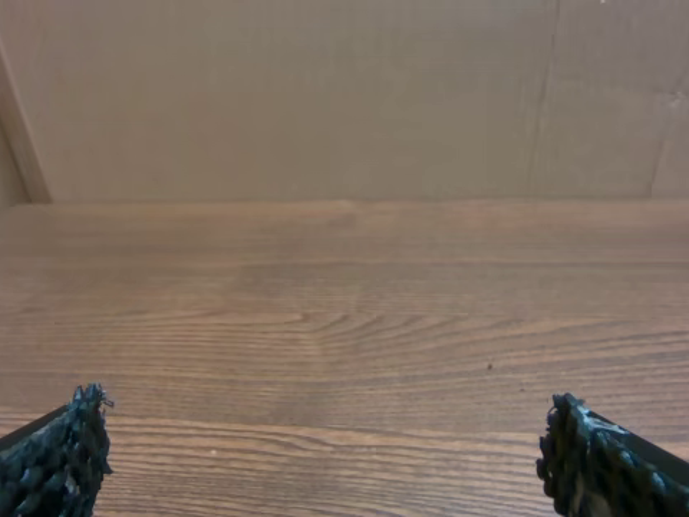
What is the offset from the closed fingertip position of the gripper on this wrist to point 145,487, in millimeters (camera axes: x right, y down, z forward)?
(-113, 100, 172)

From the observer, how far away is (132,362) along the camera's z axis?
0.361 meters

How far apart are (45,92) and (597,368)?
2.264 feet

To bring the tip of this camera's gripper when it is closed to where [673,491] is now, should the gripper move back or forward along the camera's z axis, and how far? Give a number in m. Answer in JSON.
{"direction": "back", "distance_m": 0.030}

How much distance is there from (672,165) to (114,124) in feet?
2.307

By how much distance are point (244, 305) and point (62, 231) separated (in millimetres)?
320

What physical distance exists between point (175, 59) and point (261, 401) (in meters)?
0.439

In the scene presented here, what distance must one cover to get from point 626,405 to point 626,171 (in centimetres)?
37.5

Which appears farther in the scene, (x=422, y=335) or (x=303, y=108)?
(x=303, y=108)

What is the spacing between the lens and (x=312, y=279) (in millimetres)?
457

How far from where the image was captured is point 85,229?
58.5 centimetres

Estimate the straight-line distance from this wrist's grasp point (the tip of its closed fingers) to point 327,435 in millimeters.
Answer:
214

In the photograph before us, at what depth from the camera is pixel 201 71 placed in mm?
561

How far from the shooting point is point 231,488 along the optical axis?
0.867 feet

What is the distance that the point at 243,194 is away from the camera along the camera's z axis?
2.081 feet

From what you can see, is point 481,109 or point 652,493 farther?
point 481,109

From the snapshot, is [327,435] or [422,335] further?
[422,335]

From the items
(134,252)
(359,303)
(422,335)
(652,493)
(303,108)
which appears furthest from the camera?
(303,108)

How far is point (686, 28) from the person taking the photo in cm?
50.0

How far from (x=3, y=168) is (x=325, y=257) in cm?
52.1

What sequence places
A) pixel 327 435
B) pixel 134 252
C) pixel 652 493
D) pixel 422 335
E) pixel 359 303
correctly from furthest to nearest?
pixel 134 252 > pixel 359 303 > pixel 422 335 > pixel 327 435 > pixel 652 493

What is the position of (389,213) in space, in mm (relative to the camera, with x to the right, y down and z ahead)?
(55, -56, 580)

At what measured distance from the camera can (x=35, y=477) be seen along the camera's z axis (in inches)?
2.85

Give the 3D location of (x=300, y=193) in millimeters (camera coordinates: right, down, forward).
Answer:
(-59, -88, 626)

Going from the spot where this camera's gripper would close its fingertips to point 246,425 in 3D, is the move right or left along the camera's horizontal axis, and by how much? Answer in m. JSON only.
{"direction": "left", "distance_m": 0.061}

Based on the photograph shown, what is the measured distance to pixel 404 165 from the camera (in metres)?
0.596

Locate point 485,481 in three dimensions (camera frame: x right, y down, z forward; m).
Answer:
(0.079, 0.125, 0.263)
